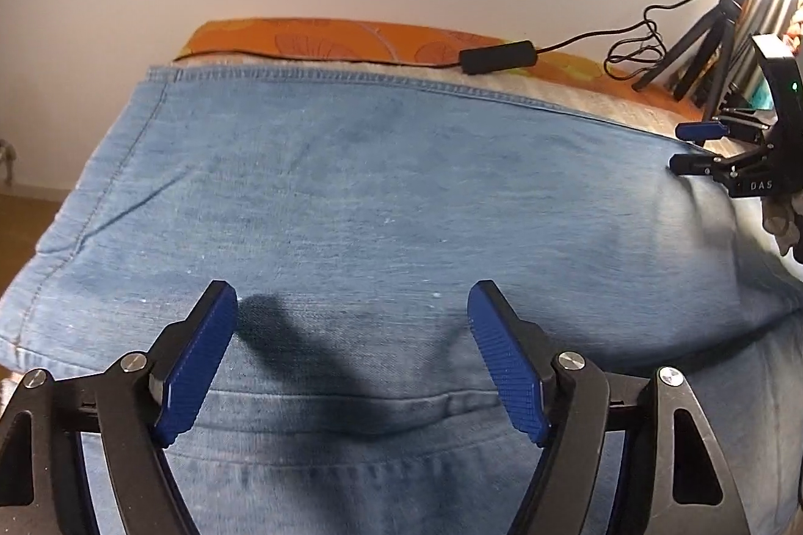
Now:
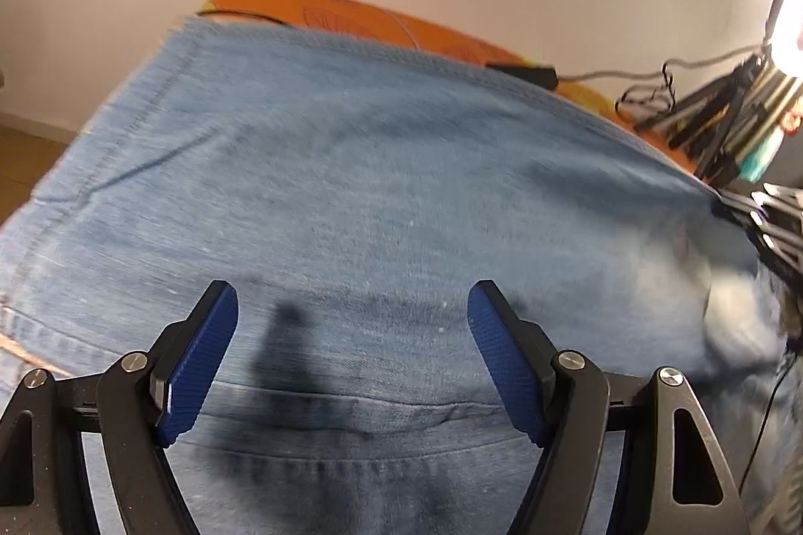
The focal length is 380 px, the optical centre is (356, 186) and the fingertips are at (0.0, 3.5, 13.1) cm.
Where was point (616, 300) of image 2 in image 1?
[631, 259]
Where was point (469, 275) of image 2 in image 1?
[456, 259]
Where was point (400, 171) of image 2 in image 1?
[373, 171]
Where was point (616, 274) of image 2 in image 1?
[628, 233]
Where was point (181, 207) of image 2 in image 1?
[165, 239]
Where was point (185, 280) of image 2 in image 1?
[173, 301]
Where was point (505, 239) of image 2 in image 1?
[493, 218]
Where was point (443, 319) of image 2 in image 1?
[428, 308]
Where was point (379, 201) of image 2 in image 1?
[352, 204]
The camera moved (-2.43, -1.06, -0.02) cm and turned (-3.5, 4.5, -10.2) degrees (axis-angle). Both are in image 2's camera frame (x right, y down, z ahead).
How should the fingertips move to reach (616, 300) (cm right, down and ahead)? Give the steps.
Same point in image 1: (631, 259)
Lens distortion: too large to triangulate
Estimated depth ≈ 15.8 cm
Right of the camera ≈ 13.6 cm
Down from the camera ≈ 6.0 cm
From the fingertips = (right, down, depth) - fingertips = (13.6, 6.0, 15.8) - (0.0, 3.5, 13.1) = (13.6, 2.5, 2.7) cm
Between the fingers? no
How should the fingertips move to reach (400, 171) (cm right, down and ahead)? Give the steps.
Same point in image 1: (373, 171)
Lens distortion: small
With the camera's turn undone = (373, 171) rotated by (3.5, -4.5, 10.2) degrees = (348, 148)
Disparity in x = 348 - 400 = -52 px
Pixels from centre = 348 - 356 = -8 px
Depth = (focal length · move right - pixels from centre · move ahead) / disparity = (380 · (-2.43) - (-8) · (-0.02)) / (-52) = (-923.4 - 0.16) / (-52) = -923.56 / (-52) = 17.8 cm
Right of the camera = (x - centre x) · depth / focal length = (400 - 356) · 17.8 / 380 = 2.1 cm
Down from the camera = (y - centre y) · depth / focal length = (171 - 186) · 17.8 / 380 = -0.7 cm
From the fingertips = (right, down, depth) - fingertips = (2.1, -0.7, 17.8) - (0.0, 3.5, 13.1) = (2.1, -4.2, 4.7) cm
Between the fingers? no
